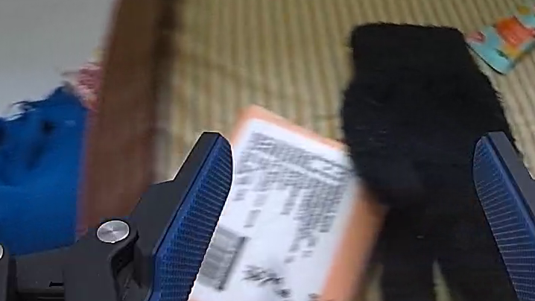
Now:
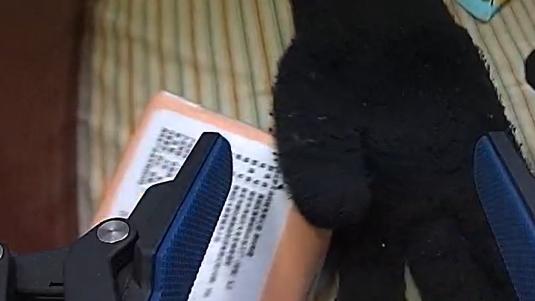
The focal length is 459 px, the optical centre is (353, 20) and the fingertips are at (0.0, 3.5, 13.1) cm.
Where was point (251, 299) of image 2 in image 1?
[324, 266]
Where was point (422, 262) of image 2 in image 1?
[449, 255]
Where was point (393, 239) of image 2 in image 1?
[427, 233]
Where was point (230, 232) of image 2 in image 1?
[308, 213]
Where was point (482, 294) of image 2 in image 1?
[500, 284]
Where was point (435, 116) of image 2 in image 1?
[461, 141]
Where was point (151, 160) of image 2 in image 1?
[244, 156]
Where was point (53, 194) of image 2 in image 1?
[140, 184]
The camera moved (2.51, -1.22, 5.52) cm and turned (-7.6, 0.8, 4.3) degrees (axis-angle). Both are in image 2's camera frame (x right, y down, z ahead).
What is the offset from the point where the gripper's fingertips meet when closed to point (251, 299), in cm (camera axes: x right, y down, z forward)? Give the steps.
Same point in image 1: (324, 266)
Lens distortion: too large to triangulate
Depth ≈ 12.7 cm
Right of the camera ≈ -3.3 cm
Down from the camera ≈ 9.1 cm
From the fingertips = (right, down, depth) − fingertips = (-3.3, 9.1, 12.7) − (0.0, 3.5, 13.1) = (-3.3, 5.6, -0.4) cm
Between the fingers? no
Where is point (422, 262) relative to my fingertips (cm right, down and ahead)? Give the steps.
Same point in image 1: (449, 255)
Lens distortion: large, but it mostly cancels out here
Without the rotation = (449, 255) rotated by (7.6, -0.8, -4.3) degrees = (451, 175)
Parallax in y = 175 − 262 = -87 px
Pixels from centre = 175 − 20 = 155 px
Depth = (focal length × move down − pixels from centre × move ahead) / parallax = (459 × (-1.22) − 155 × 5.52) / (-87) = (-559.98 − 855.6) / (-87) = -1415.58 / (-87) = 16.3 cm
Right of the camera ≈ 2.8 cm
Down from the camera ≈ 9.6 cm
From the fingertips = (right, down, depth) − fingertips = (2.8, 9.6, 16.3) − (0.0, 3.5, 13.1) = (2.8, 6.1, 3.2) cm
Between the fingers? no
